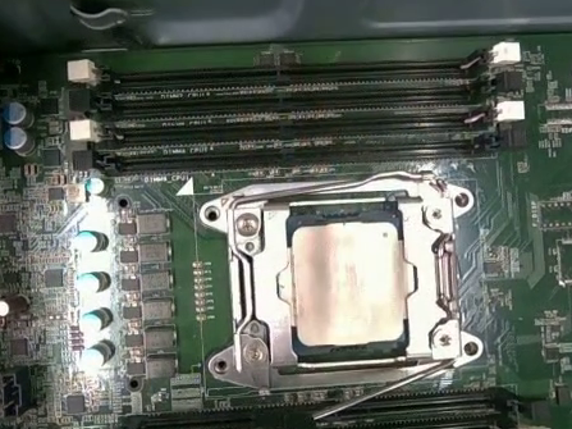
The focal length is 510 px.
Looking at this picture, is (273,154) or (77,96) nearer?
(77,96)

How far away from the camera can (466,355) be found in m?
0.196

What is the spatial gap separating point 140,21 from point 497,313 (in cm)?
17.2

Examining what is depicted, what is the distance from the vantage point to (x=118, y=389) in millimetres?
182

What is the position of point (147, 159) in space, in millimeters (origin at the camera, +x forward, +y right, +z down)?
(184, -51, -20)

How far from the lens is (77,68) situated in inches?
6.65

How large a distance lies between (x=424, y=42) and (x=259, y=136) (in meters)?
0.074

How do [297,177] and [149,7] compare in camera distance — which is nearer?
[149,7]

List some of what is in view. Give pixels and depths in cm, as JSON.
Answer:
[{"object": "cpu", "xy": [347, 273], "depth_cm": 18.6}, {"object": "green motherboard", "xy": [561, 309], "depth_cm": 20.3}]

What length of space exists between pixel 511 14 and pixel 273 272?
0.425ft

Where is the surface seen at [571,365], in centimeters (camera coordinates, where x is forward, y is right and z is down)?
(20.2, 11.2, 5.9)

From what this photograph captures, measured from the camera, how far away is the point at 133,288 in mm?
184

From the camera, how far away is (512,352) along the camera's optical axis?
20.0cm

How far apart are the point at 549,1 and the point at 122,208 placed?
0.558ft

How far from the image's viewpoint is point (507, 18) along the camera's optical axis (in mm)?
198

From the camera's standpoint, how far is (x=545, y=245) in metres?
0.204

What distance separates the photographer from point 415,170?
19.8 centimetres
